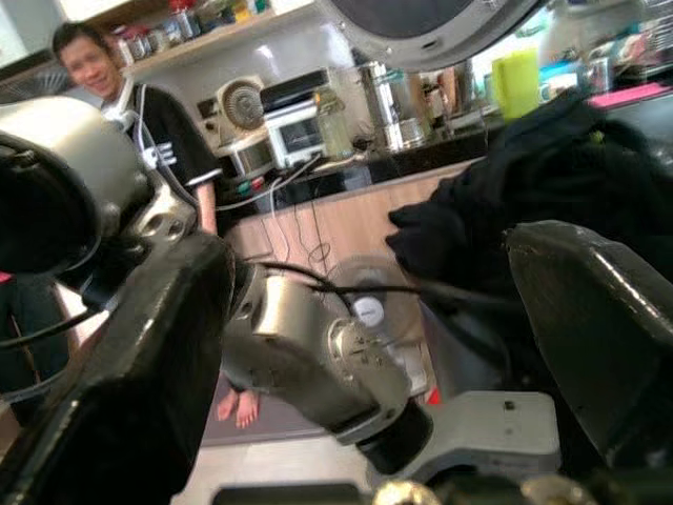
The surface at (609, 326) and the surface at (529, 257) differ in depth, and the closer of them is the surface at (609, 326).
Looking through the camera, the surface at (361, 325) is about 28.9 centimetres away.
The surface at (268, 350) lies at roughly 24.7 centimetres from the camera.
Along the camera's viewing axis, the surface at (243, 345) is 24.4 centimetres out.
